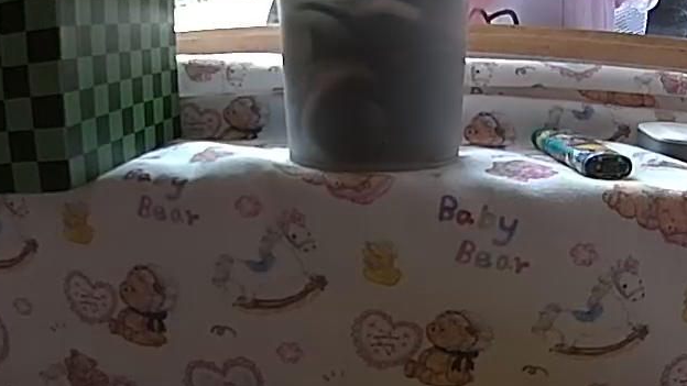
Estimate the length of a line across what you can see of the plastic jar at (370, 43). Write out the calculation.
Actual size ≈ 7.8 cm
Opposite edges: (282, 43), (465, 43)
Apparent size = 465 − 282 = 183 px
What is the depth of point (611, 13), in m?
0.439
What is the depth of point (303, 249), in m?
0.273
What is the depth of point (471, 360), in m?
0.279
